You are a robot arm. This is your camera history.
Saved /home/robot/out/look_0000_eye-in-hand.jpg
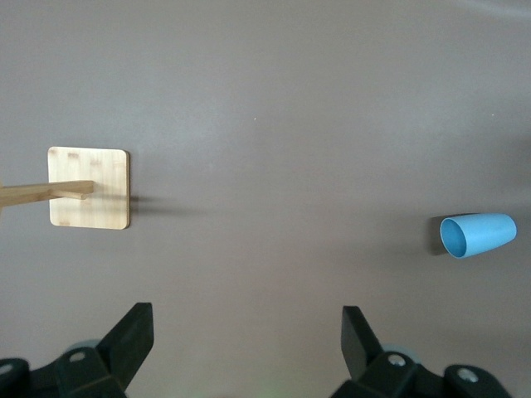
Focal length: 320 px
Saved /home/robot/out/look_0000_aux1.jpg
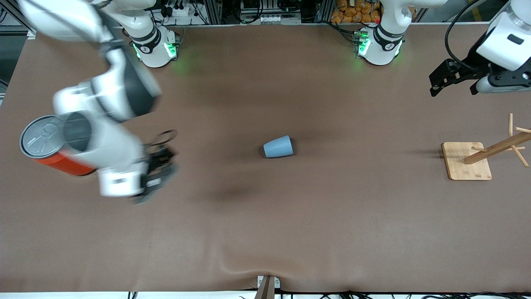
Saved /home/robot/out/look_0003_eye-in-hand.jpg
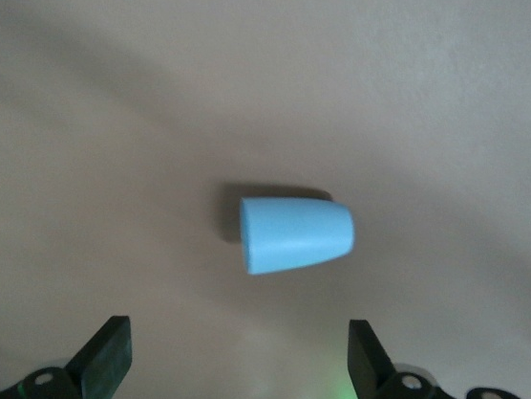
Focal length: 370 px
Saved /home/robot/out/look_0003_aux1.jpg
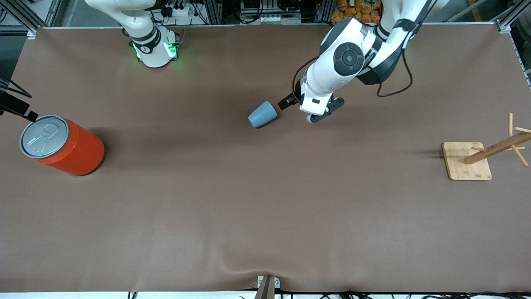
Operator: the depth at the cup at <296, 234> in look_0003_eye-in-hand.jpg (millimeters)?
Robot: 345 millimeters
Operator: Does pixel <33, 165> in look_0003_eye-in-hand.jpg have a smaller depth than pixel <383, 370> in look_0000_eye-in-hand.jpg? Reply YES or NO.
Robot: NO
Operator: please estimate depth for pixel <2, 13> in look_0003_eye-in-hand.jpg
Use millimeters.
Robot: 290 millimeters
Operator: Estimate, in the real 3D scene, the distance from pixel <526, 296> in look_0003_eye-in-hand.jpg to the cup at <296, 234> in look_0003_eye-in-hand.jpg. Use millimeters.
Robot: 375 millimeters
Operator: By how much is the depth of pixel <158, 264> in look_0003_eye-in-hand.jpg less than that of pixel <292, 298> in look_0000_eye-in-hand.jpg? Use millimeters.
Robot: 235 millimeters
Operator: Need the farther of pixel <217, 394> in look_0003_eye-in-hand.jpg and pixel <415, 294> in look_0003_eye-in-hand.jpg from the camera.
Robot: pixel <217, 394> in look_0003_eye-in-hand.jpg
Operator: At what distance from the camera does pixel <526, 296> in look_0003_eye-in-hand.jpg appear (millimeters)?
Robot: 500 millimeters
